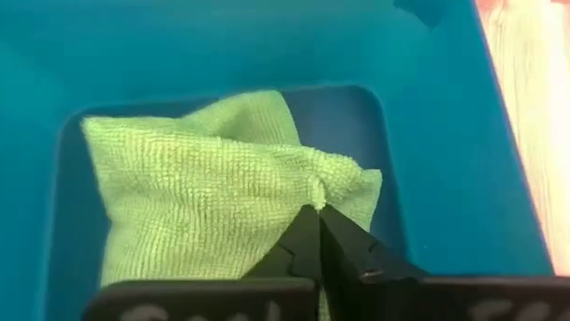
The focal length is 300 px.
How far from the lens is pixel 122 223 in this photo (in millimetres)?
113

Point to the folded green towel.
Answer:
(212, 189)

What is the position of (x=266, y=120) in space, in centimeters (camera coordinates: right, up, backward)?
(-0.8, 1.8, -13.5)

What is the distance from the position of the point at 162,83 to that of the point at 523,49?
19.3 centimetres

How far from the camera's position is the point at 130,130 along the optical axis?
107 millimetres

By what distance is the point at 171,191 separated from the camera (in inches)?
4.18

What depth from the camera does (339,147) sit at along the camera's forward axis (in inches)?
5.81

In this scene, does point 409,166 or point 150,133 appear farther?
point 409,166

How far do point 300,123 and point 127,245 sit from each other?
9.2 centimetres

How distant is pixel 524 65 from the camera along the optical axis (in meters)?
0.159

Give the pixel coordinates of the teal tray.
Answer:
[220, 42]

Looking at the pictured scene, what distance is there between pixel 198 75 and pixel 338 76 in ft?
0.234

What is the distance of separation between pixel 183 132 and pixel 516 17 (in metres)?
0.189

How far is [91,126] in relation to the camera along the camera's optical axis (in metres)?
0.110

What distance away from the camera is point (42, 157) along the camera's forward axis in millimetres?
143

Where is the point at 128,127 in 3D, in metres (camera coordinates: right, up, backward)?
(-0.056, 0.012, -0.107)

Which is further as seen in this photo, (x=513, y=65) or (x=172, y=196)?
(x=513, y=65)

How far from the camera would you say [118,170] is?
0.110 meters

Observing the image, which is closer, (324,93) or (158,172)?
(158,172)
